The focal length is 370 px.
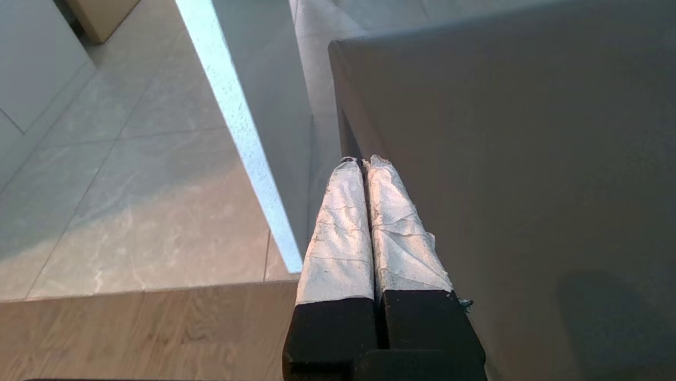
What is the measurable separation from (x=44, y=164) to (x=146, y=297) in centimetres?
76.2

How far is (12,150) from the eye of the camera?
122.9 centimetres

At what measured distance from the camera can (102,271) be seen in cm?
93.2

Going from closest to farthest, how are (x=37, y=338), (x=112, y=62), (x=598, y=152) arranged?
(x=598, y=152) < (x=37, y=338) < (x=112, y=62)

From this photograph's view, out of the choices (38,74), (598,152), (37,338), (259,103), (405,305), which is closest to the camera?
(405,305)

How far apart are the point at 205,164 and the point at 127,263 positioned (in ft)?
1.24

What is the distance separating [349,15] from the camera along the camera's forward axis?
178.5 cm

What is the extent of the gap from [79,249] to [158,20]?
149.1 cm

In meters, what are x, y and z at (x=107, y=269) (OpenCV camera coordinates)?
(-0.593, 0.204, 0.933)

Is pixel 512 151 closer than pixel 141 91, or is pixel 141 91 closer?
pixel 512 151

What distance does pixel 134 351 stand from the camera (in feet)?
2.59

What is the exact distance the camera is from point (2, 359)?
31.68 inches

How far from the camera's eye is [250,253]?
3.039ft

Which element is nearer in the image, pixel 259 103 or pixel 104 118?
pixel 259 103

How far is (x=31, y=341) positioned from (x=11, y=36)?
1083 millimetres

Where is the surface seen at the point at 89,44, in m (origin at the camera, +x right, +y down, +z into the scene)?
(-1.281, -0.752, 1.870)

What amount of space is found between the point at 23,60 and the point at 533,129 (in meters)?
1.69

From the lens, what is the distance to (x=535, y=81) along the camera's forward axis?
0.32m

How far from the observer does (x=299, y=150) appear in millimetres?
946

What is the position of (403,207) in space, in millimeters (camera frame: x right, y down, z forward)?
(19, 5, 105)

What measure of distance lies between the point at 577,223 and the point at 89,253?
1.11 m

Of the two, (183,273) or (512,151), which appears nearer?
(512,151)

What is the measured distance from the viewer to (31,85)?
132.5 centimetres
